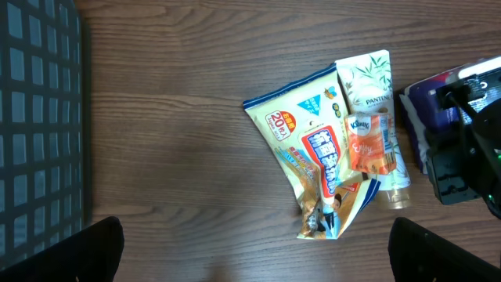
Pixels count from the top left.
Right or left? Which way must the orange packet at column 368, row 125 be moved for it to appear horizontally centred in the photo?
left

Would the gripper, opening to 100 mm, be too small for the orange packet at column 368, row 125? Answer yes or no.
no

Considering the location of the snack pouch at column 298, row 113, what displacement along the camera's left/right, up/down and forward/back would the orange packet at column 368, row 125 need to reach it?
left: 80 mm, up: 16 mm, forward: 22 mm

